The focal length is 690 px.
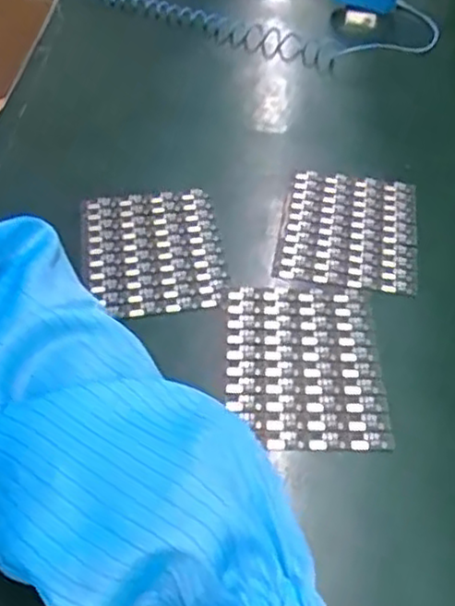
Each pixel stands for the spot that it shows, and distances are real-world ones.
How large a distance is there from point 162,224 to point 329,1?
1.071 ft

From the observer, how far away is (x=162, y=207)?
0.433 m

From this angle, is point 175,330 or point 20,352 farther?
point 175,330

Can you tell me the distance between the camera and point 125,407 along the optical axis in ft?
0.821

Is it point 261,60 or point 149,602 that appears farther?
point 261,60

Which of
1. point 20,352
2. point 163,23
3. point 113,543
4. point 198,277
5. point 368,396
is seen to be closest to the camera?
point 113,543

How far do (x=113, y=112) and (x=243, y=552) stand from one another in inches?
16.66

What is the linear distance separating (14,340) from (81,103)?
0.345 meters

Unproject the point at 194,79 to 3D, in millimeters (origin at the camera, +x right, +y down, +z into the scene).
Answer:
(-28, -186, 565)

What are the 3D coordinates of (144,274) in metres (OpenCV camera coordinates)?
(-0.047, -0.017, 0.399)

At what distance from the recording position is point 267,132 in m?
0.525

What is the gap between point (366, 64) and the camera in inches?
20.95

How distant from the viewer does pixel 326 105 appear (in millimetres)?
531

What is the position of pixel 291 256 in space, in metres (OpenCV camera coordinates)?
(0.038, -0.027, 0.407)

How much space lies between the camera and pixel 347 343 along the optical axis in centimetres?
36.7

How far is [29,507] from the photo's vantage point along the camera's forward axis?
0.757 feet

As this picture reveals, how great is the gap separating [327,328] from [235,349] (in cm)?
5.1

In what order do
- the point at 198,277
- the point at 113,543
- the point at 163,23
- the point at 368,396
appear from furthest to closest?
1. the point at 163,23
2. the point at 198,277
3. the point at 368,396
4. the point at 113,543

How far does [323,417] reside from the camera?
0.340 meters

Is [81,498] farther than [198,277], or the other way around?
[198,277]

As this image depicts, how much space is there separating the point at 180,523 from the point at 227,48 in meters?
0.456

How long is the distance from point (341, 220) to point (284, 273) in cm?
5.7

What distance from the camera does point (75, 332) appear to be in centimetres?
27.8
